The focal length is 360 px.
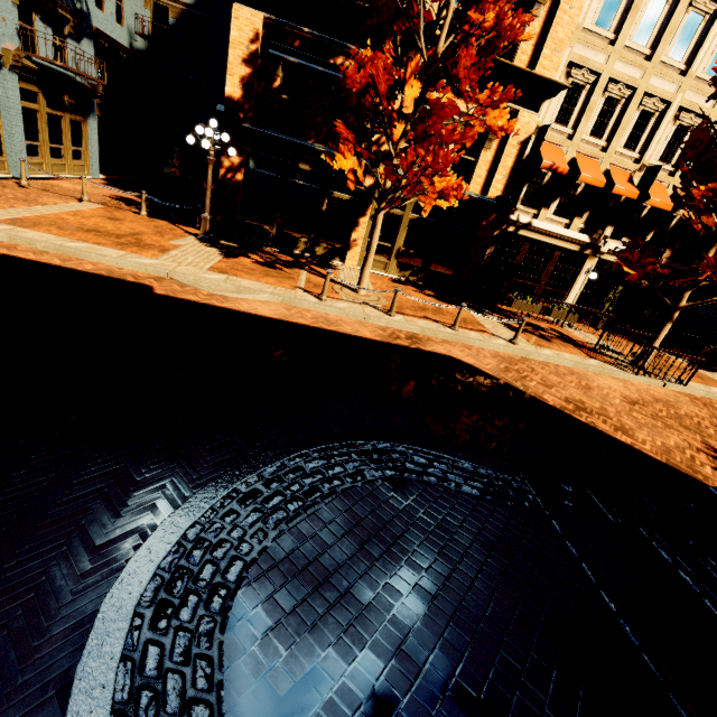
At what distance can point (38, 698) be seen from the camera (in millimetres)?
2100

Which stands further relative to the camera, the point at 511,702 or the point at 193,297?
the point at 193,297

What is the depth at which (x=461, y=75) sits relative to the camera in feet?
24.6

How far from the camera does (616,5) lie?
12508 mm

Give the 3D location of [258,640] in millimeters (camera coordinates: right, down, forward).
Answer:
(-734, 2062, 2623)

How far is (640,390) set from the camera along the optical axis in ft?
35.0

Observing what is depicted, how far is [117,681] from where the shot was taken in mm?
2205

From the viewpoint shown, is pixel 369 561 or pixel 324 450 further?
pixel 324 450

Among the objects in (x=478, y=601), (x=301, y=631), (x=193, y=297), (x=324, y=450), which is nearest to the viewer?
(x=301, y=631)

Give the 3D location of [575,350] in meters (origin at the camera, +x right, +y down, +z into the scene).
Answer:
(7.55, -0.29, 12.48)

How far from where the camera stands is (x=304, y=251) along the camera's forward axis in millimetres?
14797

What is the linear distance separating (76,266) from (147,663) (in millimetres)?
8483

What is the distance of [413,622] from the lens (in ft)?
9.64

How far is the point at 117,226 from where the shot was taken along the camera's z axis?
11281 millimetres

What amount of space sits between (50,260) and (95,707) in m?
8.85

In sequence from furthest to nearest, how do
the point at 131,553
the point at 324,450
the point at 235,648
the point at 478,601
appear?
the point at 324,450, the point at 478,601, the point at 131,553, the point at 235,648

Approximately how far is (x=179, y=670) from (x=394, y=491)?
259 cm

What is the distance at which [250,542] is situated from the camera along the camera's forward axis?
3.24 meters

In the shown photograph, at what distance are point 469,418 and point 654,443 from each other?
446 cm

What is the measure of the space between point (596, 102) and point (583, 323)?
966 cm

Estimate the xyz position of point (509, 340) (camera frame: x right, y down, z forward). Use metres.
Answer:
(4.67, -0.57, 11.11)

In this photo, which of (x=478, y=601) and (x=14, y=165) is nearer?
(x=478, y=601)

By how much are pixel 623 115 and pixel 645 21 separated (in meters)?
2.82
